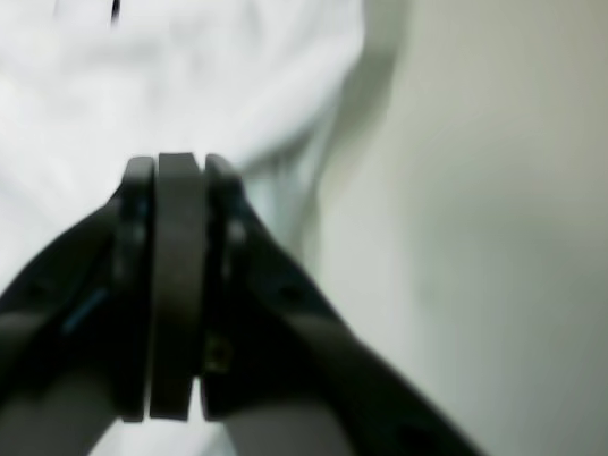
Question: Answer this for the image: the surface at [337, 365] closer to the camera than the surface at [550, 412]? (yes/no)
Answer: Yes

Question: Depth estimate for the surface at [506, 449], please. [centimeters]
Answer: 25.7

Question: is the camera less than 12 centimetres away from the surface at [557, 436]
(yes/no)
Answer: No

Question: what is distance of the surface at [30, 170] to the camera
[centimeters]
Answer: 25.4

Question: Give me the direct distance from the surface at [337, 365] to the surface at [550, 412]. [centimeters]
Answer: 21.7

